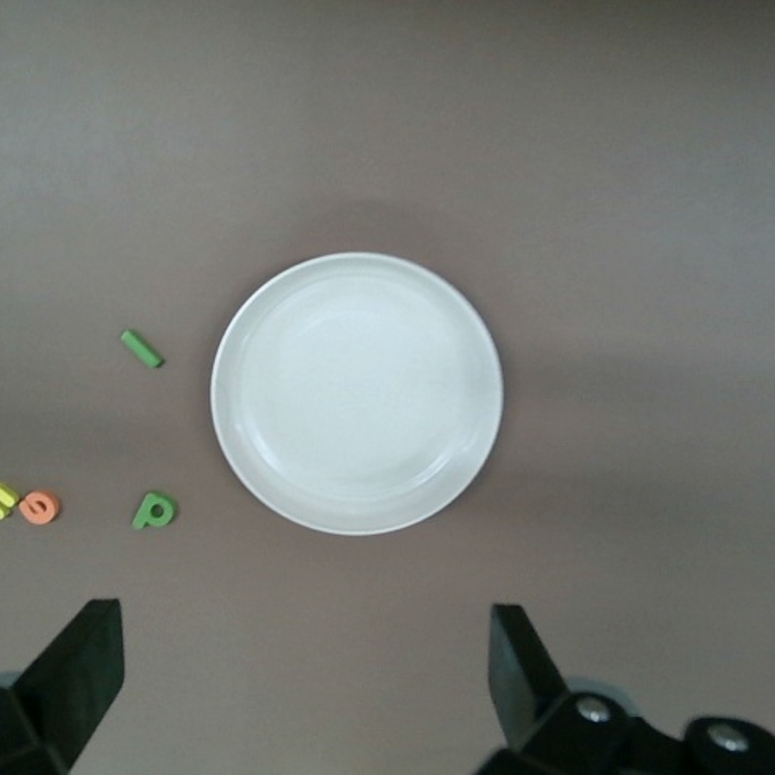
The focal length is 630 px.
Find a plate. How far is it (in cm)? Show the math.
Location: (357, 378)
Opposite edges: (212, 393), (501, 393)
Apparent size = 501 - 212 = 289 px
Real size: about 19.7 cm
Distance = focal length * real size / apparent size = 630 * 19.7 / 289 = 42.9 cm
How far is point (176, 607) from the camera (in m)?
0.50
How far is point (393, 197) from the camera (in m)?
0.42
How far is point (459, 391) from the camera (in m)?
0.44
